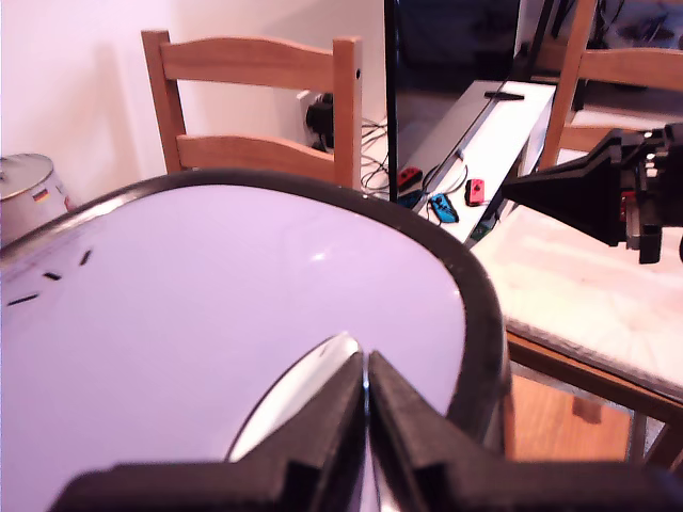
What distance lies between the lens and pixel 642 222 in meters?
0.276

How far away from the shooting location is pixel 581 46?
0.716 metres

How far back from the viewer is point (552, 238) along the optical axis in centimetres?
70.8

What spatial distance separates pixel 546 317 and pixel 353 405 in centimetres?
54.5

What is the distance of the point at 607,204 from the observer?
0.971 ft

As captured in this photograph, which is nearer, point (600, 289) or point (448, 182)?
point (600, 289)

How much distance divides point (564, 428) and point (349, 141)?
0.372 m

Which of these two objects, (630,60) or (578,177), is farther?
(630,60)

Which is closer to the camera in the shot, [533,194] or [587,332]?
[533,194]

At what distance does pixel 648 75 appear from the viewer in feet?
2.154

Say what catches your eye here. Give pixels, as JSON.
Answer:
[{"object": "silvery metal button", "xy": [294, 395]}, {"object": "wooden chair", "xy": [257, 106]}]

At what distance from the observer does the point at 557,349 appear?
567 mm

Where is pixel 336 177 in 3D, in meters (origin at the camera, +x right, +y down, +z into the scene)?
(-0.011, -0.089, 0.568)

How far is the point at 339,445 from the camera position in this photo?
0.088 m

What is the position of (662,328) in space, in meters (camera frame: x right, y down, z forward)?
(0.369, 0.087, 0.566)

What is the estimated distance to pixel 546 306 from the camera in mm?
603

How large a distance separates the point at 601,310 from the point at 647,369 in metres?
0.090

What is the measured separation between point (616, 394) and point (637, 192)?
1.088 feet
